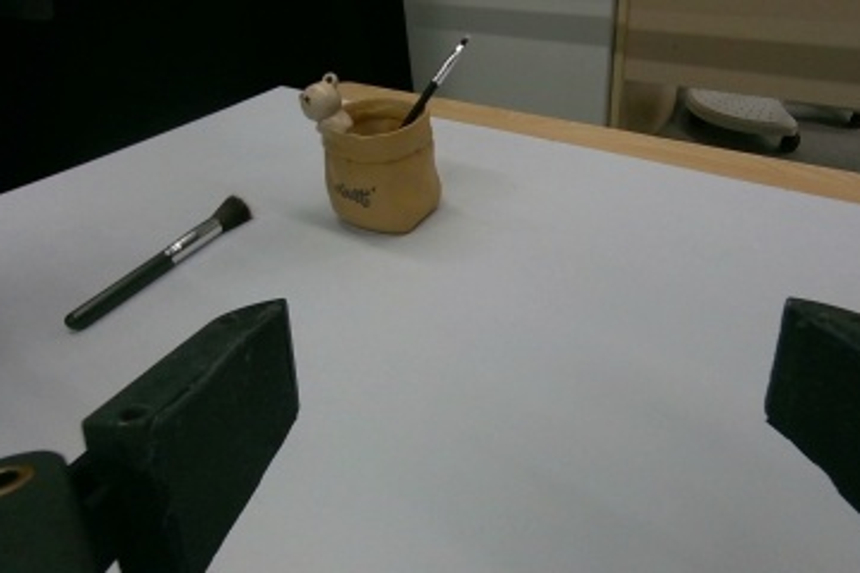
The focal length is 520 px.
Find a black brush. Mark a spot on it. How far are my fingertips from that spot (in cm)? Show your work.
Where the fingertips would meet: at (525, 315), depth ≈ 11.2 cm
Black brush: at (158, 263), depth ≈ 35.9 cm
Ahead = object depth - fingertip depth = 35.9 - 11.2 = 24.7 cm
Right of the fingertips ≈ -23.5 cm
Down from the fingertips ≈ -2.1 cm
Distance = sqrt(ahead^2 + right^2 + down^2) = sqrt(24.7^2 + (-23.5)^2 + (-2.1)^2) = 34.2 cm
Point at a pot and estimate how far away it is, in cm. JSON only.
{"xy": [378, 168], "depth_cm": 34.7}
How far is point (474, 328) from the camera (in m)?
0.298
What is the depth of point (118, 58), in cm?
109.3
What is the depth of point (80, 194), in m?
0.476
